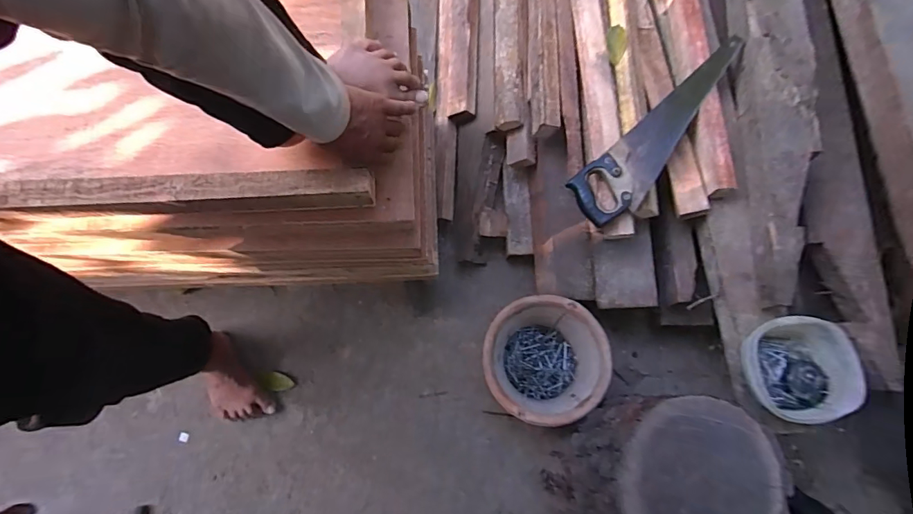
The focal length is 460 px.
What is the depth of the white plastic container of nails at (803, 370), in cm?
82.3
